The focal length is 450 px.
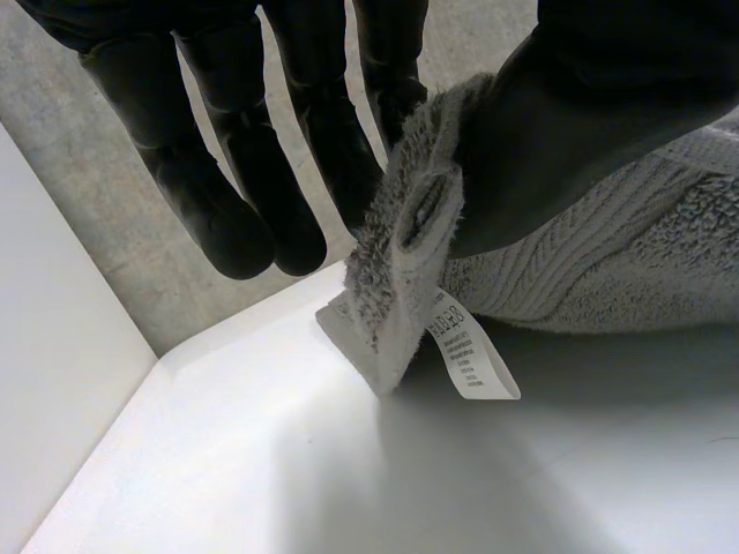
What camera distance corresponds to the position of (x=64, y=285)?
51.7 centimetres

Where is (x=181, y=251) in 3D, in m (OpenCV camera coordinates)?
(-0.268, -0.043, 0.643)

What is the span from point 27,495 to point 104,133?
1.488 feet

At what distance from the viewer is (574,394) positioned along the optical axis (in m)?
0.188

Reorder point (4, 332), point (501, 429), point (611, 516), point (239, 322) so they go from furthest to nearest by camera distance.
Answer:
point (239, 322)
point (4, 332)
point (501, 429)
point (611, 516)

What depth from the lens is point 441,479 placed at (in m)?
0.178

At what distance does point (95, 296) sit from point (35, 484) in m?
0.287

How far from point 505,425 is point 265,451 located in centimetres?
14.5

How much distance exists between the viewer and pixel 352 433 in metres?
0.238

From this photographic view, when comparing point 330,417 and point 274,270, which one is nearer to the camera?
point 330,417

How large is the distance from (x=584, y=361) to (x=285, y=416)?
0.601 ft

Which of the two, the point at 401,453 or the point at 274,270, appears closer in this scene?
the point at 401,453

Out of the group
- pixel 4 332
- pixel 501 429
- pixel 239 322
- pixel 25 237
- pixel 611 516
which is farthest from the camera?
pixel 239 322

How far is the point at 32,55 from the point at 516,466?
0.714 m

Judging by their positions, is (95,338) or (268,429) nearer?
(268,429)

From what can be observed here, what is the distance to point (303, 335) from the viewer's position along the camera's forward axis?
433 mm

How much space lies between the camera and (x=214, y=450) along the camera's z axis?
0.295 meters

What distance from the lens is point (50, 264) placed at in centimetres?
51.1

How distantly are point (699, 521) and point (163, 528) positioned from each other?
241mm

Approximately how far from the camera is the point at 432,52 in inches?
25.51

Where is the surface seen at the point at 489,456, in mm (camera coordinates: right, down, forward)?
(47, 69, 177)

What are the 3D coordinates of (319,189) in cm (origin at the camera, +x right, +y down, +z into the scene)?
(-7.4, -13.2, 65.8)

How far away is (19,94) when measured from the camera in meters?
0.569
